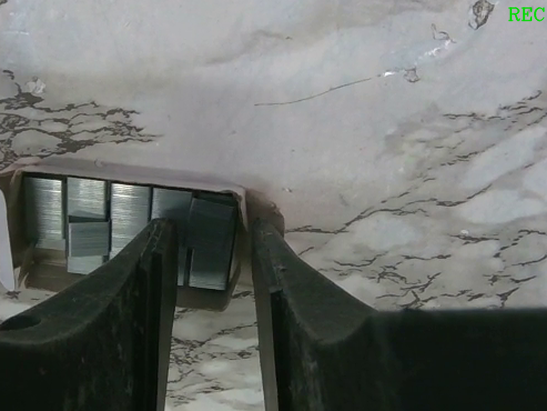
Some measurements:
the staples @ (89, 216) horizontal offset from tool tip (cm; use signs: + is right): -4.0
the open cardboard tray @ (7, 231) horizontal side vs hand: left
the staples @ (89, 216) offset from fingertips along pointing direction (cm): 0.5
